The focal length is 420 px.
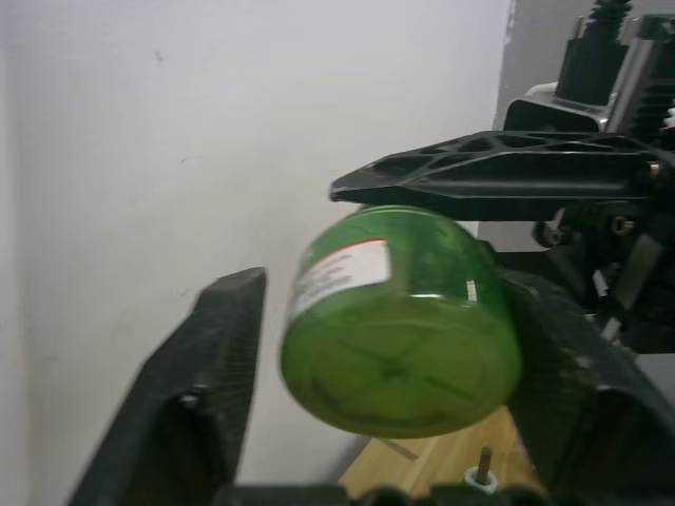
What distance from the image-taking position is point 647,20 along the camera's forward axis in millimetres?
106

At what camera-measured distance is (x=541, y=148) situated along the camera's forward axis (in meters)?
0.097

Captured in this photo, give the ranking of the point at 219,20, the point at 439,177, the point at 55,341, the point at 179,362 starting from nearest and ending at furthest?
the point at 179,362 → the point at 439,177 → the point at 55,341 → the point at 219,20

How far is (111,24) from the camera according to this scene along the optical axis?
5.96 inches

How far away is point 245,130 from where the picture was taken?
0.214m

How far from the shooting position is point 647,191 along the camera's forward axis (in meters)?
0.098

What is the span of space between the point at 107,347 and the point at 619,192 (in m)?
0.181

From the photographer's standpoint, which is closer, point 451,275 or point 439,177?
point 451,275

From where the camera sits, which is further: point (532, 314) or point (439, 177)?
point (439, 177)

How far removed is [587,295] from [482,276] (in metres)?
0.064

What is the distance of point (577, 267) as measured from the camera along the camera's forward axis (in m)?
0.121

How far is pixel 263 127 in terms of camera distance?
0.739 feet

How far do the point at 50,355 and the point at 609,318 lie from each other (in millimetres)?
182

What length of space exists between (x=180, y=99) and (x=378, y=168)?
120 mm

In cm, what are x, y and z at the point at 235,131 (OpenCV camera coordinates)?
(-5.1, -6.0, 21.0)

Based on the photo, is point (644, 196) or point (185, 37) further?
point (185, 37)

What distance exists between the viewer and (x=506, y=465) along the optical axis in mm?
384

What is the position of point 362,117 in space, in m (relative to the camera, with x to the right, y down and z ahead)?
(0.019, -0.099, 0.312)

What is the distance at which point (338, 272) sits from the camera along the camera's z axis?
72mm

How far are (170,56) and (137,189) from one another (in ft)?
0.189

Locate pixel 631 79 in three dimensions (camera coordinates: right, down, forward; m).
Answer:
(0.079, -0.046, 0.110)

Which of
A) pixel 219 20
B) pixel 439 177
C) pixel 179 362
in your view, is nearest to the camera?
pixel 179 362

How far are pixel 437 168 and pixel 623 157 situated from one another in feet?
0.147
